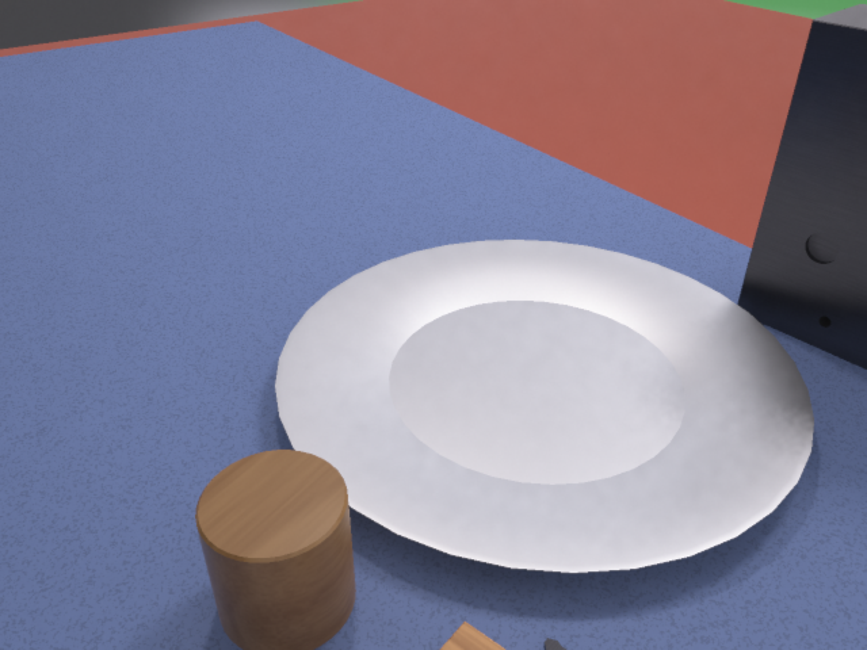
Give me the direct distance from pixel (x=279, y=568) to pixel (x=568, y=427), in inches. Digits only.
6.2
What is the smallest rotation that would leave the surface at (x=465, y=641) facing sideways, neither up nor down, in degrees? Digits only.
90
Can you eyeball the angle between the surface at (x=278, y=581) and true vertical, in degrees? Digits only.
0
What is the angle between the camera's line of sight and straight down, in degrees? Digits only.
56
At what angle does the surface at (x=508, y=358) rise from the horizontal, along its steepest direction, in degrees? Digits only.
0
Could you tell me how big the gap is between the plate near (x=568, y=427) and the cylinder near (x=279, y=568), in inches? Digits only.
0.4
